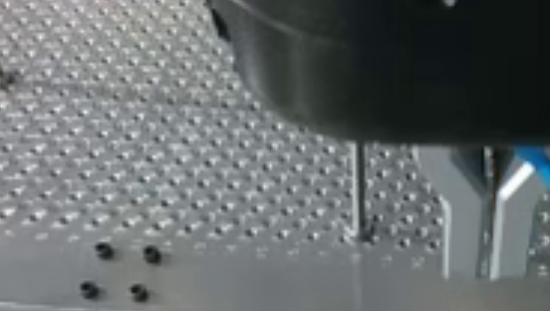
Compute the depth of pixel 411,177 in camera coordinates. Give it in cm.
Somewhere near 62.1cm.
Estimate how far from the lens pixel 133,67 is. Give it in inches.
About 28.5in from the camera.
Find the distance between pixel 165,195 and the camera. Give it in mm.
I'd estimate 626mm.
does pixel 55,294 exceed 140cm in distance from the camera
no
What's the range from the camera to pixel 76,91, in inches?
Somewhere near 27.9in.
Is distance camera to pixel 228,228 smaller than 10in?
no
